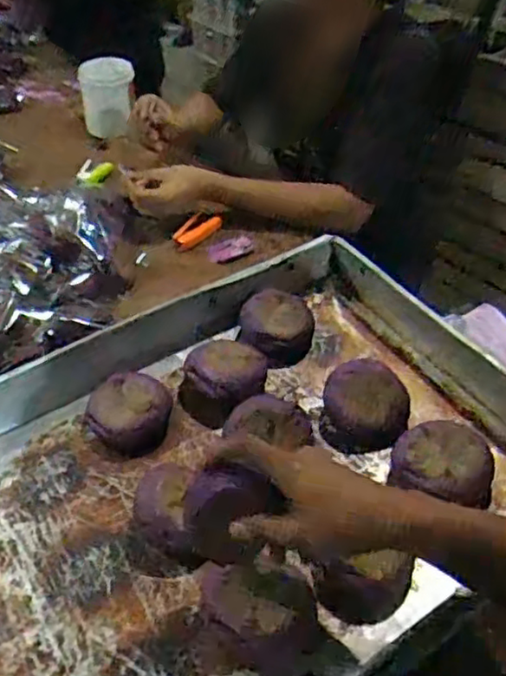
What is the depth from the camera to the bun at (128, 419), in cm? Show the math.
Edge pixels: (84, 414), (171, 414)
Actual size across the line of sight ≈ 9.0 cm
Apparent size = 171 − 84 = 87 px
Focal length ≈ 660 px
Distance = focal length × actual size ÷ apparent size = 660 × 9.0 ÷ 87 = 68.3 cm
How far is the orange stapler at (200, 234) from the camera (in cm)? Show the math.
Edge pixels: (176, 246), (220, 215)
Actual size across the line of sight ≈ 9.1 cm
Apparent size = √((220 − 176)² + (246 − 215)²) = 54 px
Distance = focal length × actual size ÷ apparent size = 660 × 9.1 ÷ 54 = 111.2 cm
